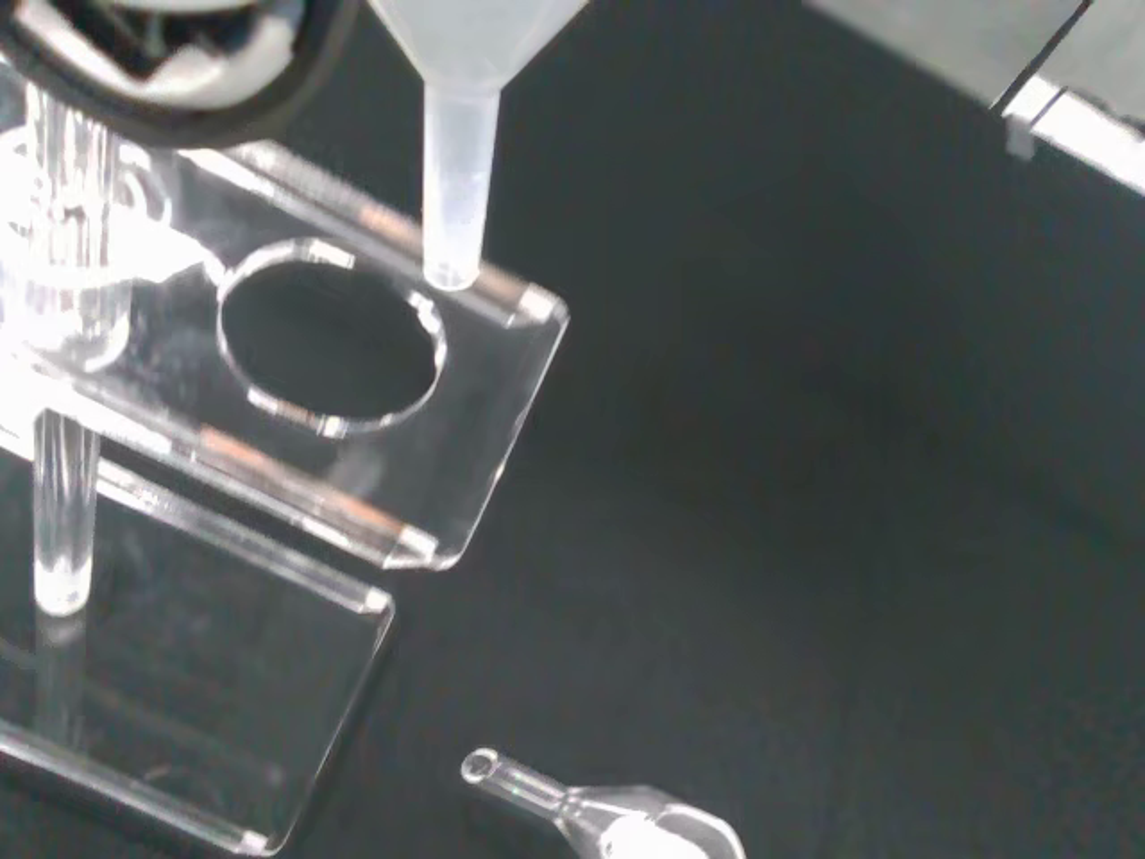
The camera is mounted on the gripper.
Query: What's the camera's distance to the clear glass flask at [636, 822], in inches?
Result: approx. 15.0 inches
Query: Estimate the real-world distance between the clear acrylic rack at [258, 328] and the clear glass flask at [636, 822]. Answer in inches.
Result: approx. 9.4 inches
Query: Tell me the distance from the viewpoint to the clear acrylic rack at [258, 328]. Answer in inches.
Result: approx. 17.4 inches
